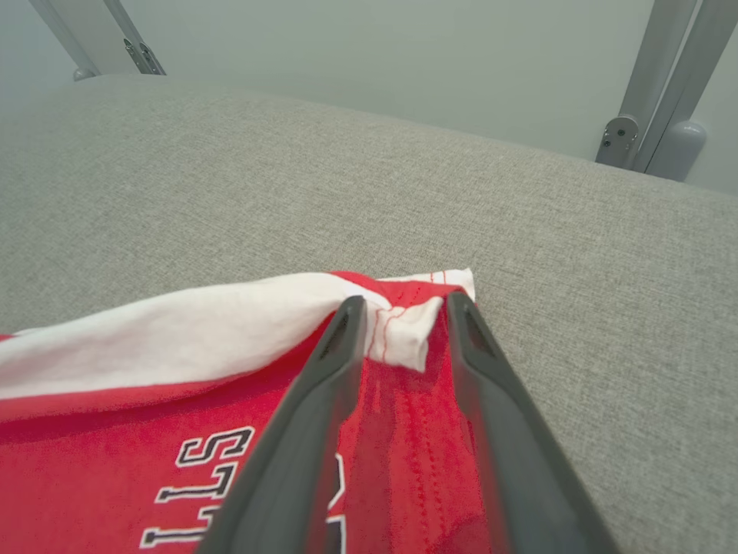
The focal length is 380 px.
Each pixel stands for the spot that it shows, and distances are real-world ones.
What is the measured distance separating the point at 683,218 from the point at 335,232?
0.575 feet

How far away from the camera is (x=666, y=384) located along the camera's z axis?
125 mm

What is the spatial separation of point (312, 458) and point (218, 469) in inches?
3.37

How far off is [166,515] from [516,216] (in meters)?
0.189

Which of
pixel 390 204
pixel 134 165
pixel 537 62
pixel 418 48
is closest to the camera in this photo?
pixel 390 204

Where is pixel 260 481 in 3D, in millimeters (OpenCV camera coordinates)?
(-18, 33, 63)

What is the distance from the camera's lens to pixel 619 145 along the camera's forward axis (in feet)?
1.428

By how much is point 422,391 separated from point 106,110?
0.390 meters

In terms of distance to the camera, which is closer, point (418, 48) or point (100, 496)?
point (100, 496)

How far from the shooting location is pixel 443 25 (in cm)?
45.4

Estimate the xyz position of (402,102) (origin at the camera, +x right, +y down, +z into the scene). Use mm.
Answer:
(52, -265, 574)

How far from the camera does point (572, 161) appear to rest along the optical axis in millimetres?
226

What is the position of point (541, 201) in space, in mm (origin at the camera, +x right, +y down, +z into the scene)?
(92, -40, 196)

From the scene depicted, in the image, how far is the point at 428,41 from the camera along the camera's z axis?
0.480m

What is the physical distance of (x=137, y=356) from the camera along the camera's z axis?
0.461 ft

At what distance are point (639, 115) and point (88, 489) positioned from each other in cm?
55.0

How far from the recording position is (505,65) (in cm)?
44.6

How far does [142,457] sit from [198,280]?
0.083 metres

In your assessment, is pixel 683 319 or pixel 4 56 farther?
pixel 4 56

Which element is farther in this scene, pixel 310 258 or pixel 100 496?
pixel 310 258

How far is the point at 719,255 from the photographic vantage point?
158 mm

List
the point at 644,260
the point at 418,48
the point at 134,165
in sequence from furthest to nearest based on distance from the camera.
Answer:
the point at 418,48 > the point at 134,165 > the point at 644,260

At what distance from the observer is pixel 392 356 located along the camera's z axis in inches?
4.90
